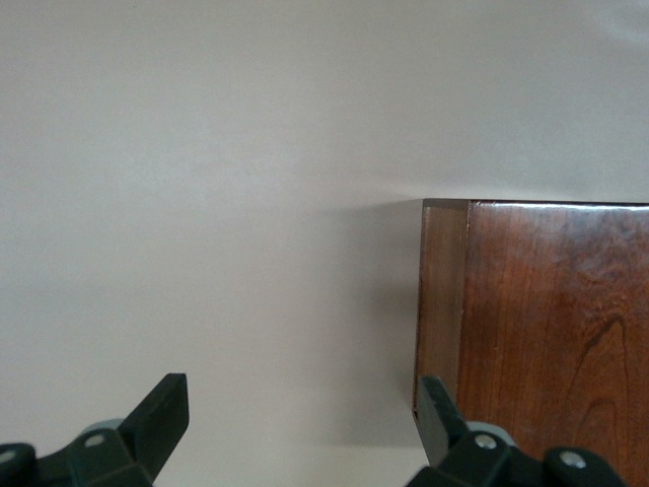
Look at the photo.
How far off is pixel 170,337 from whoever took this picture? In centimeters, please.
Its depth is about 63.3 cm.

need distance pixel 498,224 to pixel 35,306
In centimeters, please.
69.8 cm or so.

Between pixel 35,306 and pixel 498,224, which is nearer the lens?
Pixel 498,224 is nearer the lens.

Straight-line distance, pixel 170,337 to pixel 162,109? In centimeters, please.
I'd say 35.7 cm.

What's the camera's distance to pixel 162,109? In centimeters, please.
I'd say 59.1 cm.

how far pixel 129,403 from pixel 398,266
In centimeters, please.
Best guess: 49.7 cm.

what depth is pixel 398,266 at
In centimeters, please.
Its depth is about 61.2 cm.

